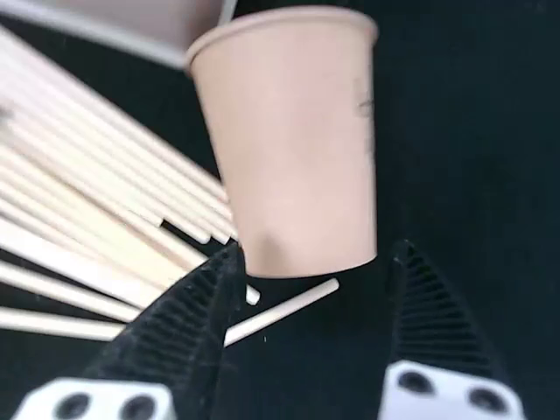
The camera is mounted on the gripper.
Q1. Guess how far point 390,220 is from the lens. I need it in cm. Use a full sentence.
A1. From the lens, point 390,220 is about 21 centimeters away.

Q2. If I'm looking through this camera, how far away is the paper cup seen at 289,141 in cm? Use a full sentence.
A2. Along the camera's viewing axis, the paper cup seen at 289,141 is 14 centimeters out.

Q3. how far away is point 449,178 from the camera in this shot
I need it in cm. Use a full sentence.
A3. The range from the camera to point 449,178 is 21 centimeters.

Q4. please estimate depth for point 465,22
I need it in cm. Use a full sentence.
A4. The photo places point 465,22 at a depth of 22 centimeters.

Q5. What's the range from the camera to point 455,115 in cm? Use a full sentence.
A5. The z-distance from the camera to point 455,115 is 21 centimeters.

Q6. Let me know whether point 125,58 is farther from the camera than 30 centimeters. Write 1 for yes and 0 for no.
A6. 0

Q7. What depth would a depth sensor at the camera report for point 360,301 in cm? Use a full sentence.
A7. The camera is separated from point 360,301 by 20 centimeters.

Q8. Report the depth value at point 111,388. I need it in cm. Use a full sentence.
A8. The distance between the camera and point 111,388 comes out to 8 centimeters.

